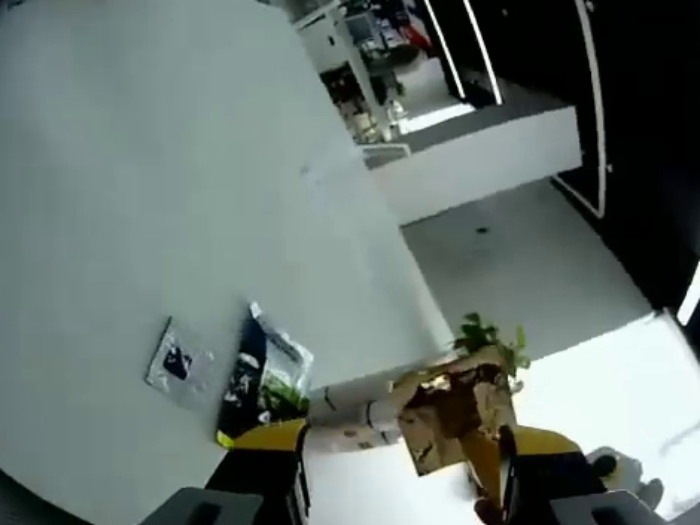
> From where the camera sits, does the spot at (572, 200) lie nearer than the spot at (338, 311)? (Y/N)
N
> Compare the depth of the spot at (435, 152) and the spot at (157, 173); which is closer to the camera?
the spot at (157, 173)
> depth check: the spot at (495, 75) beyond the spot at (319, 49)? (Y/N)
Y
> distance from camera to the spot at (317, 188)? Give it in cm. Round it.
~65 centimetres
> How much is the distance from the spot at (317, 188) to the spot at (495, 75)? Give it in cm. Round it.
~489 centimetres
